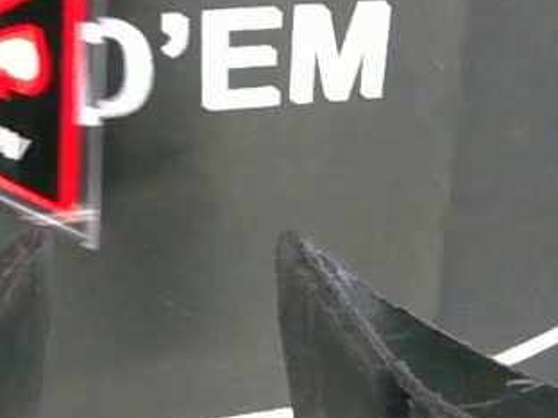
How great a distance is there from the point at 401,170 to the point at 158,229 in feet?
0.20

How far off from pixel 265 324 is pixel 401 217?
1.74 inches

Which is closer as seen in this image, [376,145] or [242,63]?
[242,63]

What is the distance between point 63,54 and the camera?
14.6cm

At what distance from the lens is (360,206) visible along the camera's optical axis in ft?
0.64

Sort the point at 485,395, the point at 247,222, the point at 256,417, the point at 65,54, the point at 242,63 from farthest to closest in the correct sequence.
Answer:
the point at 256,417
the point at 247,222
the point at 242,63
the point at 65,54
the point at 485,395

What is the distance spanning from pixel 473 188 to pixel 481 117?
0.064ft

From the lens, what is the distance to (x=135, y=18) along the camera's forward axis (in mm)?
156

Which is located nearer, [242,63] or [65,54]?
[65,54]

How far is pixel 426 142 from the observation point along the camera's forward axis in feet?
0.63

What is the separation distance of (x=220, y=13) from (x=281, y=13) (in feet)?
0.04

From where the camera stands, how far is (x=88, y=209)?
0.564ft

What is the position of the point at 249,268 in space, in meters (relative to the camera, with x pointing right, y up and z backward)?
(-0.008, -0.015, -0.195)

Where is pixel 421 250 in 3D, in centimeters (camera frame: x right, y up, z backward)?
(3.6, -1.0, -20.9)

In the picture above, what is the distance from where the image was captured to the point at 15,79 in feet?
0.47

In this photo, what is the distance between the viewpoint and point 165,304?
192 millimetres

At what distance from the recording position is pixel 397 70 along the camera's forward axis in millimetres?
181

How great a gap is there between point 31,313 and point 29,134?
1.73 inches

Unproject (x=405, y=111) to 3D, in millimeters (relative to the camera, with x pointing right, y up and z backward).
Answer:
(29, 23, -187)

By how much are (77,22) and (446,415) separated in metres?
0.11

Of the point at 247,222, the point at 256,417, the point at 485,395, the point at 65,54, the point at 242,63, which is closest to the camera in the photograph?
the point at 485,395

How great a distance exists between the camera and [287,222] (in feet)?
0.63
